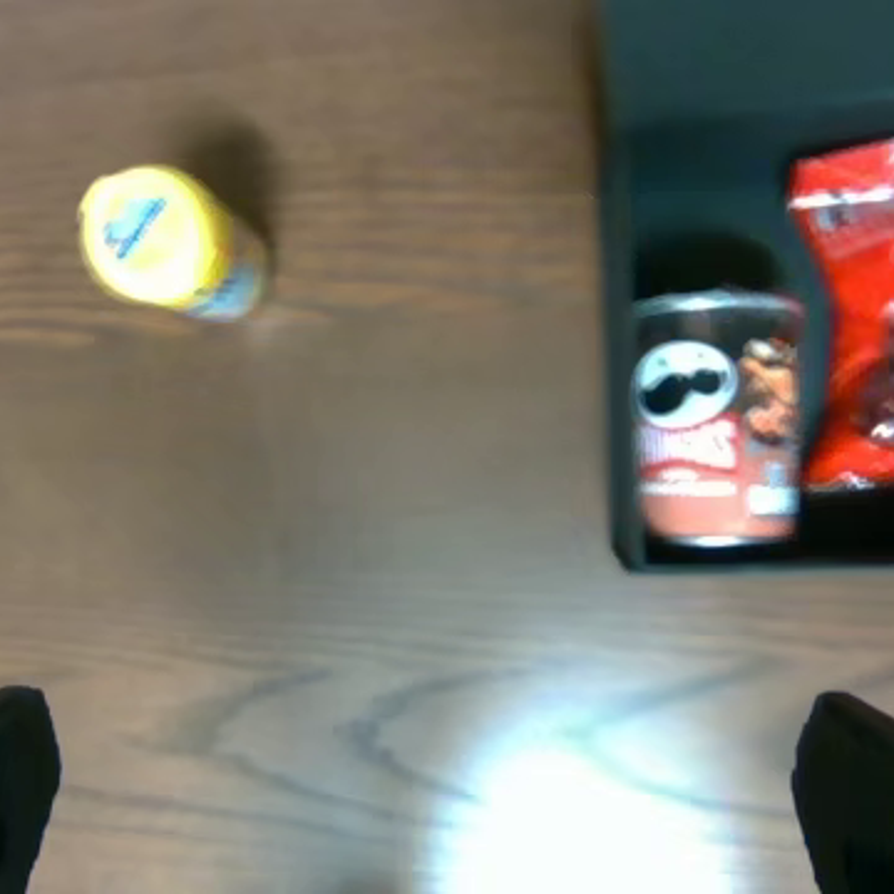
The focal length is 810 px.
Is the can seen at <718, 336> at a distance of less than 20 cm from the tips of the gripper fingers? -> nope
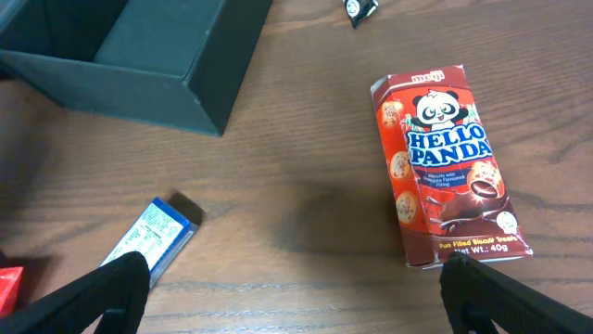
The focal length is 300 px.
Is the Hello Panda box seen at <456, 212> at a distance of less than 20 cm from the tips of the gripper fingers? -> yep
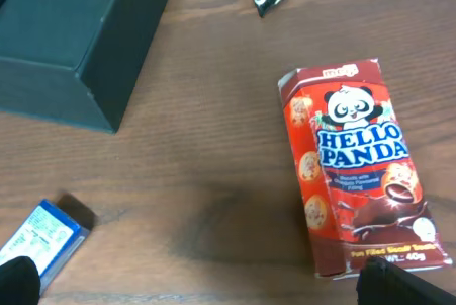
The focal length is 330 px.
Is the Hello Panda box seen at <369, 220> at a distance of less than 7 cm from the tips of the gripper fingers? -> nope
